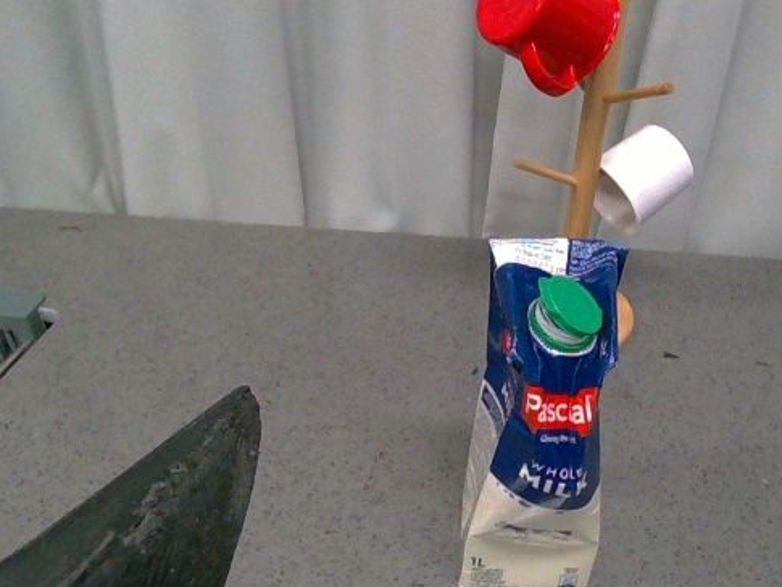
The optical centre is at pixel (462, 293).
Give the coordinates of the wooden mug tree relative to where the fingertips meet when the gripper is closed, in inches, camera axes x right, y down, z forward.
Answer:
(3.6, -6.8, 14.4)
